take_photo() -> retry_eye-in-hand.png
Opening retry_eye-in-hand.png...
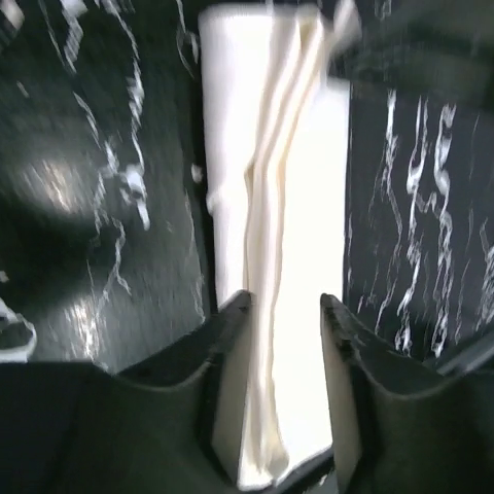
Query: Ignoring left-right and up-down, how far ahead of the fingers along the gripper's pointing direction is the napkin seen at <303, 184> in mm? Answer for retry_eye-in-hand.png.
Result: 97
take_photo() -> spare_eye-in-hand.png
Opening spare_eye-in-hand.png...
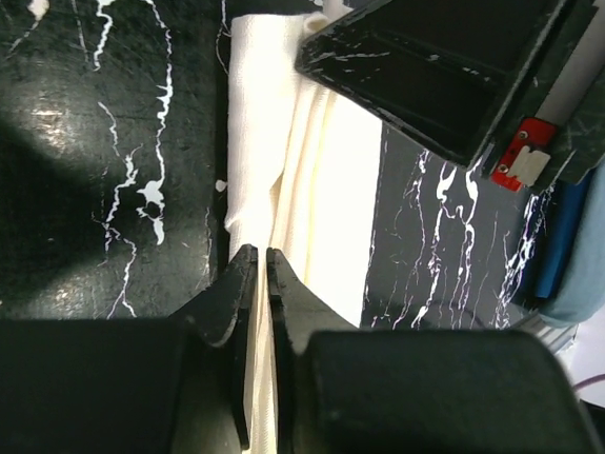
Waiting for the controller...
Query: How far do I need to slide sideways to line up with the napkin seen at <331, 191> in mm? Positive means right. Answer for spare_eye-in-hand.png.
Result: 31
